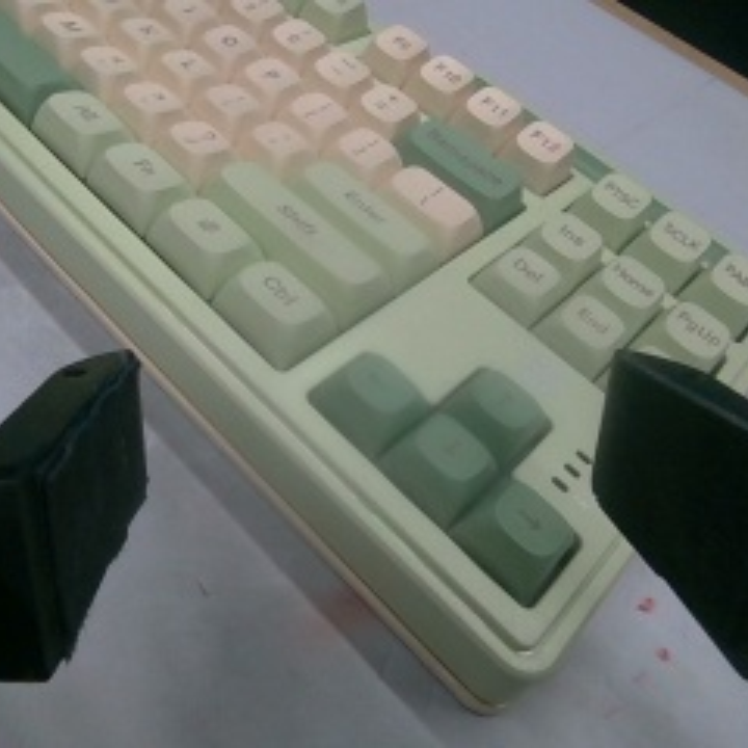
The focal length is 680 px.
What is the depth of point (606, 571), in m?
0.128
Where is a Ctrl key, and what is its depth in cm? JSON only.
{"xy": [266, 300], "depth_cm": 14.0}
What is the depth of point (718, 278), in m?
0.173
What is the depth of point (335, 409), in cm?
13.4
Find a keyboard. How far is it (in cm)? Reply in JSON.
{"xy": [375, 266], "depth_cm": 15.4}
